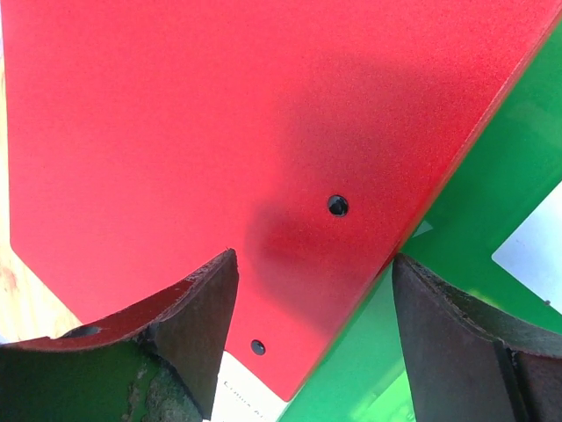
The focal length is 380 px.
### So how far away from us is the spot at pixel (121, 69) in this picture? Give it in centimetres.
17.8

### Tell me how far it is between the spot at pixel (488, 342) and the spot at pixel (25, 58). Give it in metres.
0.253

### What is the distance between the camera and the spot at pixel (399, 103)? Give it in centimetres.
11.2

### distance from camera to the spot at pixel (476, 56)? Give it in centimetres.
9.7

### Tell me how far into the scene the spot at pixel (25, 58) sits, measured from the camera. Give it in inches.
8.5

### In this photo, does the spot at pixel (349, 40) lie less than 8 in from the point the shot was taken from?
Yes

